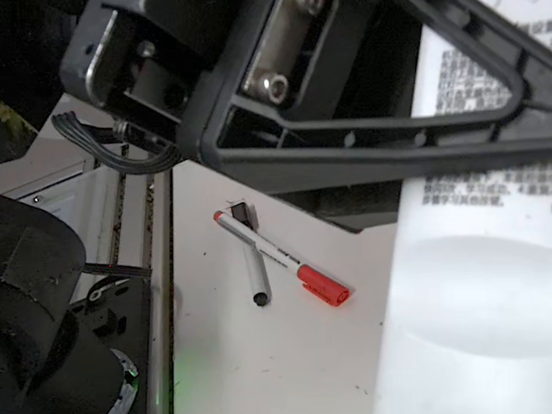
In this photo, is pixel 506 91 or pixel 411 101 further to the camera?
pixel 411 101

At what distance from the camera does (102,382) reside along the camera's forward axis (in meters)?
0.370

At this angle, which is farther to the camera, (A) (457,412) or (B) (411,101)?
(B) (411,101)

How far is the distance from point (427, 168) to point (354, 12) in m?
0.043

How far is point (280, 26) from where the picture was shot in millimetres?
131

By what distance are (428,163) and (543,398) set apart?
4.8 centimetres

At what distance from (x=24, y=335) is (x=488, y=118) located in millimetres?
262

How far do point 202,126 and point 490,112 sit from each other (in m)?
0.065

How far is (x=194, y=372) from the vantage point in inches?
15.50

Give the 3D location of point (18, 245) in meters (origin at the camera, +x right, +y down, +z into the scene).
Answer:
(-0.121, 0.018, 0.318)

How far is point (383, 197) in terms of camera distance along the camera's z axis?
0.460ft

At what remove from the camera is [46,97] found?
237 millimetres

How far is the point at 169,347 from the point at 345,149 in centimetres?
33.2

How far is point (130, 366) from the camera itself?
0.403m

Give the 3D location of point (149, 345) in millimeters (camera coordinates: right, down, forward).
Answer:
(-82, 92, 425)

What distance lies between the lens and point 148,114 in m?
0.147

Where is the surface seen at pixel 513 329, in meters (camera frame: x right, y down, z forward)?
(0.045, 0.022, 0.099)

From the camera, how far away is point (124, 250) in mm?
520

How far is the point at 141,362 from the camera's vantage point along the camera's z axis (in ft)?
1.338

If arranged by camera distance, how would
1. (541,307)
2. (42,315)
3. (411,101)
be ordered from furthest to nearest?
(42,315)
(411,101)
(541,307)

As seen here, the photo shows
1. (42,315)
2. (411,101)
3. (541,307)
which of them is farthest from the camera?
(42,315)

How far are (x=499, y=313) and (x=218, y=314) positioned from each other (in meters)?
0.335
